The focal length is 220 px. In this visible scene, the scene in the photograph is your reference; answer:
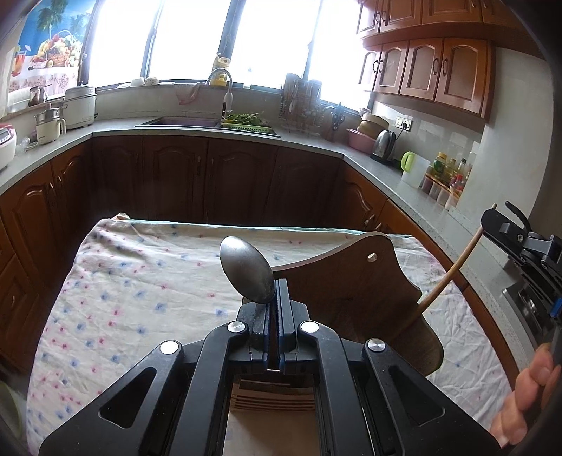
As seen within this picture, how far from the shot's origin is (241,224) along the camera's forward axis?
127.0cm

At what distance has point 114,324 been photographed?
19.4 cm

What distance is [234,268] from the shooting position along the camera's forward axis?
0.093 meters

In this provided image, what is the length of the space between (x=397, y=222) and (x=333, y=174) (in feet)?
1.808

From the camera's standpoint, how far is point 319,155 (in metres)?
1.069

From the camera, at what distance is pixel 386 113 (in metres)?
1.407

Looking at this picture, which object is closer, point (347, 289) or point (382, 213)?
point (347, 289)

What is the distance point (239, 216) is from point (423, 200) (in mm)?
961

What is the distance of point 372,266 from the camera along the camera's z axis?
125 millimetres

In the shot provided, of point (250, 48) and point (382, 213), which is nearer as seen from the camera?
point (382, 213)

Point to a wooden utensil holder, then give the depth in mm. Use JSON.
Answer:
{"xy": [351, 291], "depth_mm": 133}

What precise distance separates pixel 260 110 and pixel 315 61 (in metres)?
0.686

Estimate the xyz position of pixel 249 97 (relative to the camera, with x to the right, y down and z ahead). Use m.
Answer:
(-0.141, -0.929, 1.306)

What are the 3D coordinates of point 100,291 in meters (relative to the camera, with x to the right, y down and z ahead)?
(-0.235, 0.085, 0.224)

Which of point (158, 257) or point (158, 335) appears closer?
point (158, 335)

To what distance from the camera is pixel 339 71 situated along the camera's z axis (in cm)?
139.4

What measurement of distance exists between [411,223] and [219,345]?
28.36 inches

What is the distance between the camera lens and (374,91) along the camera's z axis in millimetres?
1135

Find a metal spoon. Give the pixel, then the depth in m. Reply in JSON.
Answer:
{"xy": [248, 268], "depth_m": 0.094}
